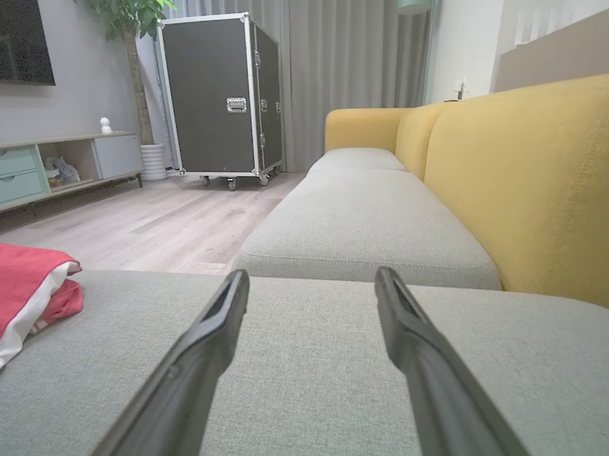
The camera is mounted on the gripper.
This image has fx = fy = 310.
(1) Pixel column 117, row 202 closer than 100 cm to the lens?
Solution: no
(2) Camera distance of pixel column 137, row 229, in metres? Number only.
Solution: 1.842
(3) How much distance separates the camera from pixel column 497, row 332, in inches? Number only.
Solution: 13.2
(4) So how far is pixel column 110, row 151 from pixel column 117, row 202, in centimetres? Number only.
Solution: 42.7
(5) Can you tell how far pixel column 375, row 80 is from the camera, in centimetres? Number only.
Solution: 335.1
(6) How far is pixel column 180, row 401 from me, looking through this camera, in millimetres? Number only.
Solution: 65
